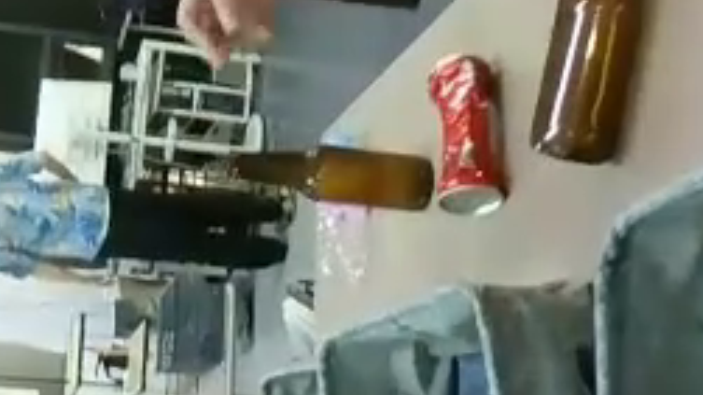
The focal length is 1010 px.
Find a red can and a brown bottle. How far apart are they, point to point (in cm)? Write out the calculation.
Red can: at (460, 85), depth ≈ 79.7 cm
Brown bottle: at (578, 116), depth ≈ 61.1 cm
Gap across the image ≈ 7.4 cm
Depth gap = 79.7 − 61.1 = 18.6 cm
Total distance = √(gap across the image² + depth gap²) = √(7.4² + 18.6²) = 20.0 cm
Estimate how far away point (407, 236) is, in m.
0.980
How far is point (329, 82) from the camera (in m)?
4.409
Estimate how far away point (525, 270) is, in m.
0.742
